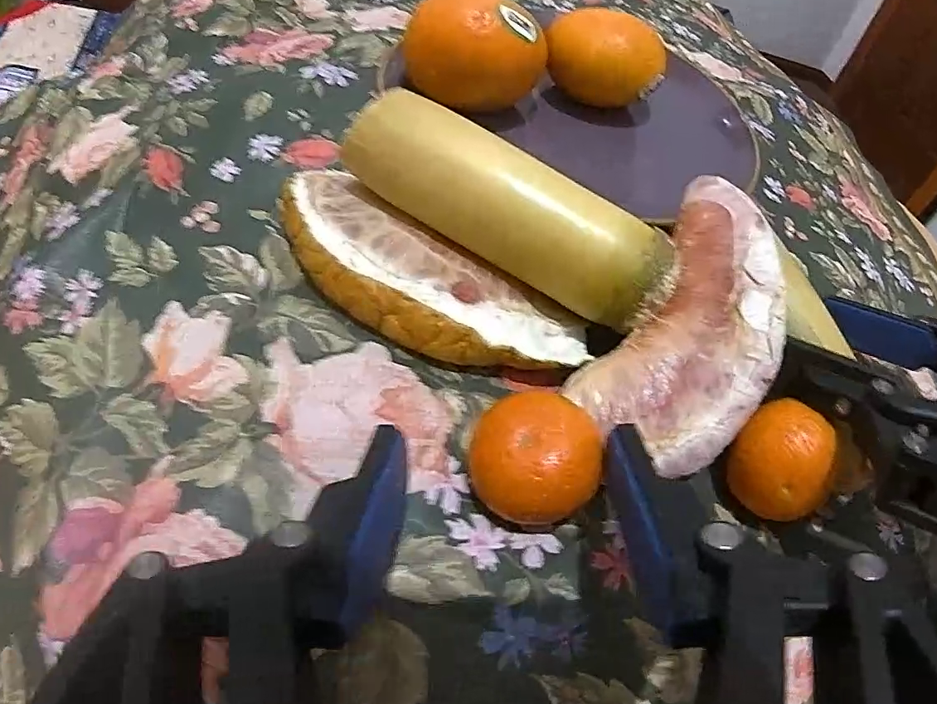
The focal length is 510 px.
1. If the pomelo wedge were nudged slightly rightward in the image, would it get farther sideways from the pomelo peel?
yes
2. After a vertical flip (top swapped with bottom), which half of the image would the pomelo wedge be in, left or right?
right
